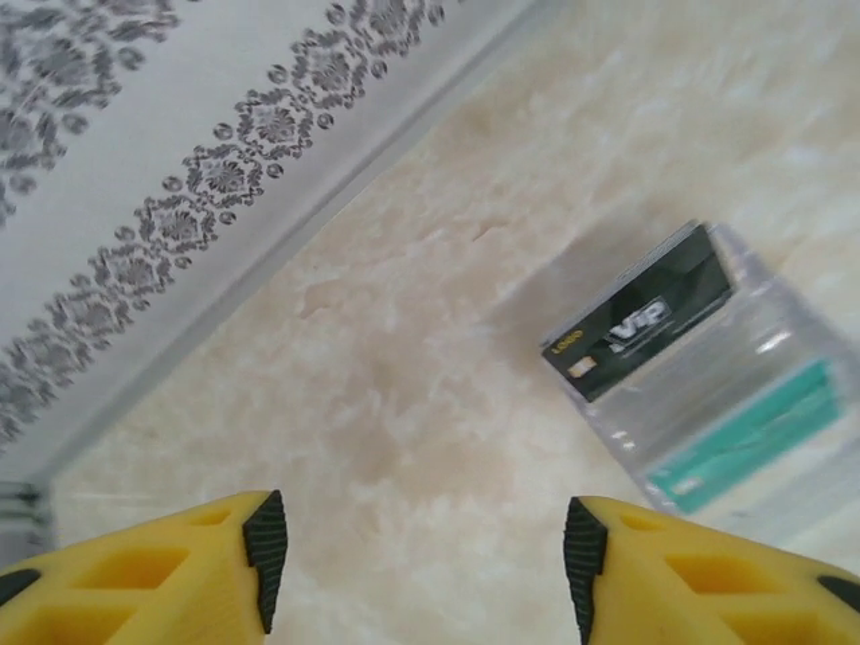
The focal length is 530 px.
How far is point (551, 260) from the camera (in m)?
0.34
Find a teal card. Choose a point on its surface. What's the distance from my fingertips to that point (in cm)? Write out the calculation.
Where the fingertips would meet: pixel (425, 519), depth ≈ 9.4 cm
Teal card: pixel (796, 409), depth ≈ 22.6 cm
Forward = object depth - fingertip depth = 22.6 - 9.4 = 13.2 cm
Right of the fingertips ≈ 16.2 cm
Down from the fingertips ≈ 0.1 cm
Distance = √(forward² + right² + down²) = √(13.2² + 16.2² + 0.1²) = 20.9 cm
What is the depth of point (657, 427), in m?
0.28
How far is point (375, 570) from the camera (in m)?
0.34
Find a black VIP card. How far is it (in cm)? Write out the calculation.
Pixel: (667, 294)
Opposite edges: (565, 376), (717, 255)
Size in the image = √((717 - 565)² + (376 - 255)²) = 194 px
Actual size ≈ 8.7 cm
Depth = focal length × actual size / size in the image = 530 × 8.7 / 194 = 23.8 cm
